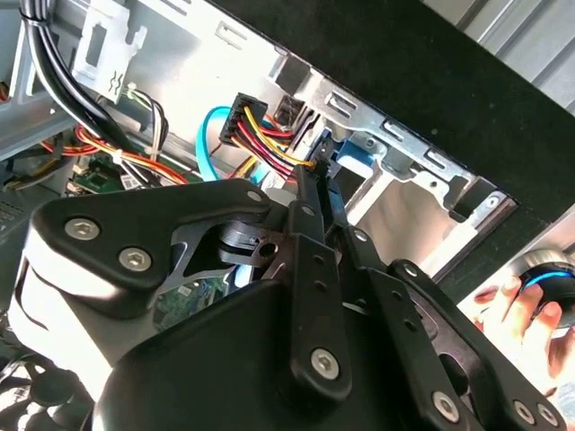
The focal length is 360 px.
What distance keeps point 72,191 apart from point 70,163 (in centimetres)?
2.9

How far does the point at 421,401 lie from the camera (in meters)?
0.07

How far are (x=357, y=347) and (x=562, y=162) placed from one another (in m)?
0.12

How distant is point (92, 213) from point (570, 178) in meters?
0.17

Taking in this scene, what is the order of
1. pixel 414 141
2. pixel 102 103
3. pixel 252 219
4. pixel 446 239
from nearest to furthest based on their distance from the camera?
1. pixel 252 219
2. pixel 414 141
3. pixel 446 239
4. pixel 102 103

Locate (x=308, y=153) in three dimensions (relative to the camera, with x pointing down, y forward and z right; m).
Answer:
(-0.029, 0.168, 0.010)

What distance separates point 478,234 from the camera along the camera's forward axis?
15.8 centimetres

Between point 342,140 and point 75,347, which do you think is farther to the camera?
point 342,140

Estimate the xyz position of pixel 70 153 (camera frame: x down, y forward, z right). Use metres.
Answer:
(-0.048, 0.280, -0.172)

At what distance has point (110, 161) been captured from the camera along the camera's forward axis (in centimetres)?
32.0

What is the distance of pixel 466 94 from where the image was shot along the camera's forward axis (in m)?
0.12

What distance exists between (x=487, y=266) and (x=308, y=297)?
4.70 inches

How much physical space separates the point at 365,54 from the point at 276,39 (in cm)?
3.1

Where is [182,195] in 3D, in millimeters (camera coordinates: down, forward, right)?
(-5, 98, -29)

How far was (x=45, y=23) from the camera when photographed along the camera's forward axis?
0.16 meters

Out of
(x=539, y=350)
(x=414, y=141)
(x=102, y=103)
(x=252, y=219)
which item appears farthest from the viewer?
(x=539, y=350)

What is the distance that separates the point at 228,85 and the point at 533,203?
23.7 cm

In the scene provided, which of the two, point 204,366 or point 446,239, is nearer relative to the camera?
point 204,366

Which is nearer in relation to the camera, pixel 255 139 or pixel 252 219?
pixel 252 219

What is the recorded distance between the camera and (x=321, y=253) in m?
0.10

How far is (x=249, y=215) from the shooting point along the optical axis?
0.369 feet

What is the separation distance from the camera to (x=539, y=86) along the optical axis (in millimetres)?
283

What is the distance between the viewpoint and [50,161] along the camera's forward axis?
315 millimetres
